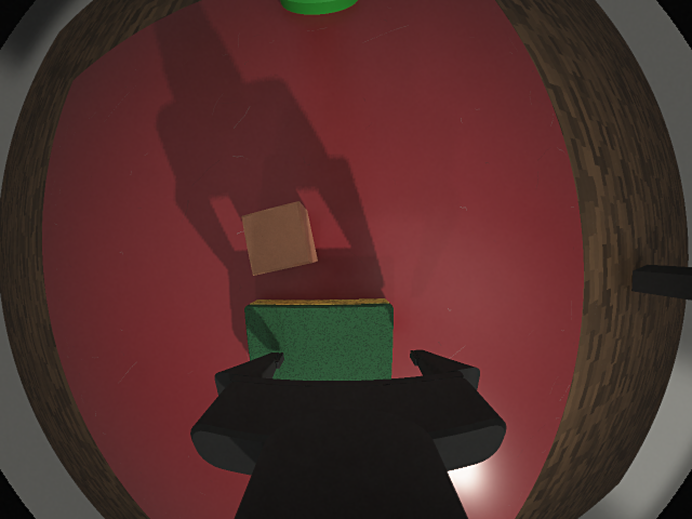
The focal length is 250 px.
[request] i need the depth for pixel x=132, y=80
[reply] 6.7 inches
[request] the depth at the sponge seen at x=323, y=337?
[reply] 6.2 inches
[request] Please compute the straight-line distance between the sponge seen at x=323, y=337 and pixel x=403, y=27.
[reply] 11.7 inches
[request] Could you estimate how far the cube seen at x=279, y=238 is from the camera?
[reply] 5.6 inches
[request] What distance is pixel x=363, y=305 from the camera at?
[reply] 6.2 inches
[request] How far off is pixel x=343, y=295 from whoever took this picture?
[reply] 7.1 inches
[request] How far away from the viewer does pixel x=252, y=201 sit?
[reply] 7.0 inches
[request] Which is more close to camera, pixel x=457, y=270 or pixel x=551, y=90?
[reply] pixel x=457, y=270
